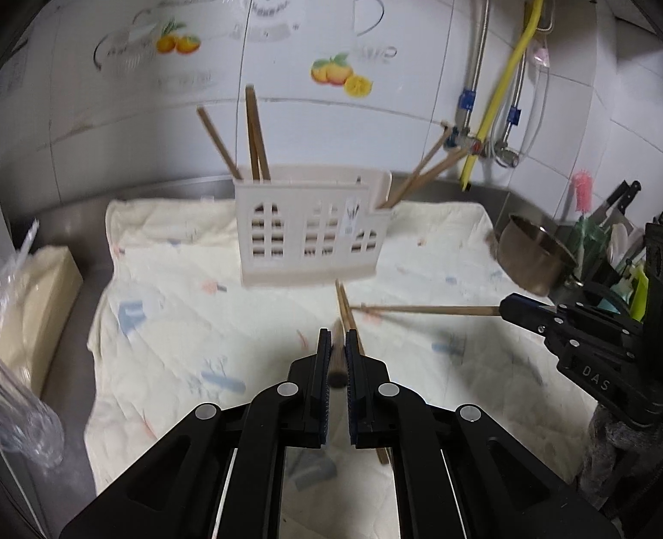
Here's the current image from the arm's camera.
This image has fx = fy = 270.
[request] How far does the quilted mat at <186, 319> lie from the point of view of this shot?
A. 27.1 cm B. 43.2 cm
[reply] A. 27.1 cm
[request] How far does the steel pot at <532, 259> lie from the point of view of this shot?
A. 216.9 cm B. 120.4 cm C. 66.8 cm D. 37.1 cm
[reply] D. 37.1 cm
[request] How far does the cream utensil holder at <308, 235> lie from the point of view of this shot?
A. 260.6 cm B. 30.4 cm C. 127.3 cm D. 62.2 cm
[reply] B. 30.4 cm
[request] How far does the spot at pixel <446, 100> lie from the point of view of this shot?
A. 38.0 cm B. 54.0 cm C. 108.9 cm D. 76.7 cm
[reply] A. 38.0 cm
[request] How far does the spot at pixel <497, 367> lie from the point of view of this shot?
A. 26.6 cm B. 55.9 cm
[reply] A. 26.6 cm
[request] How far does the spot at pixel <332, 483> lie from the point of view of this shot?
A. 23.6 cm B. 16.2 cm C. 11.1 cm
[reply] B. 16.2 cm
